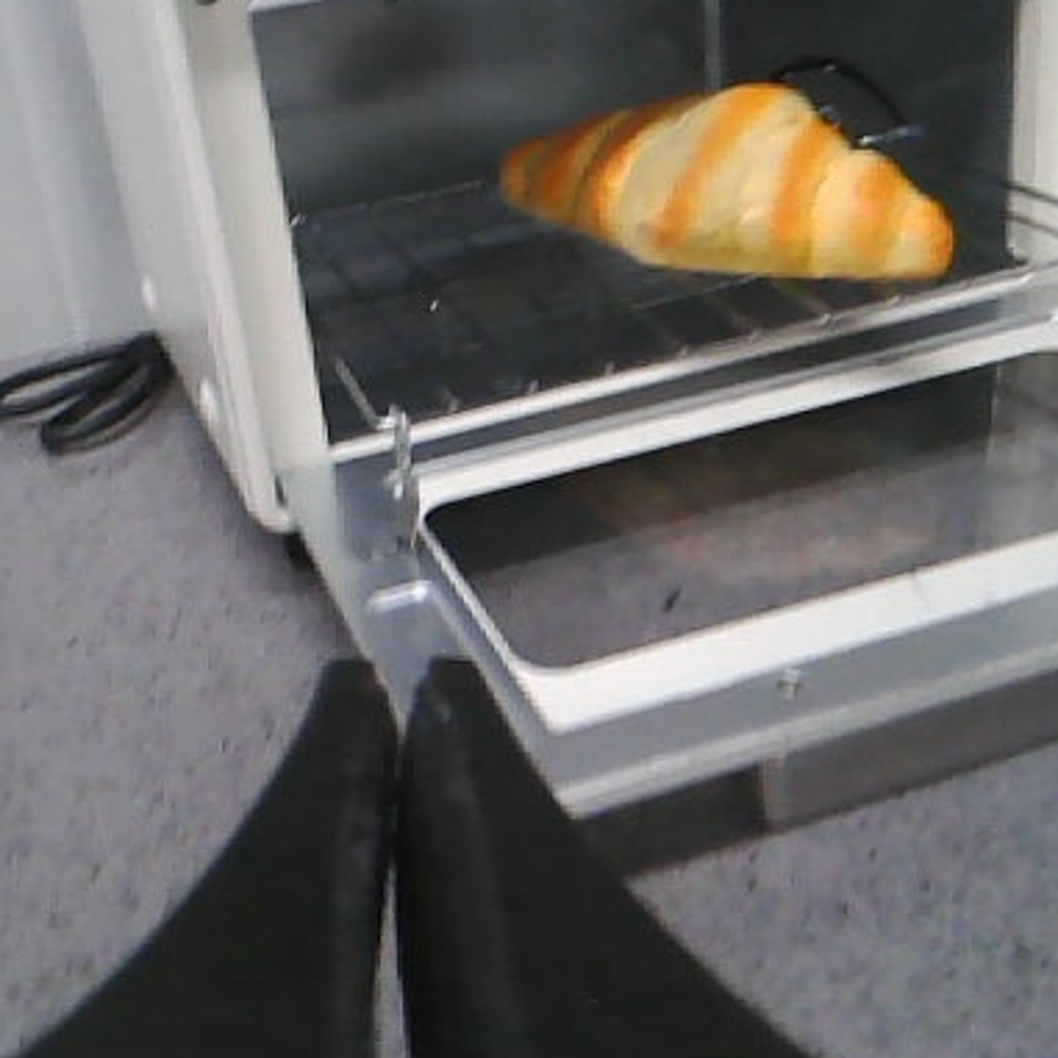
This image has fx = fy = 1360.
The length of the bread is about 6 inches.
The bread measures 2 inches across.
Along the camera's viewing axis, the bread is 16 inches out.
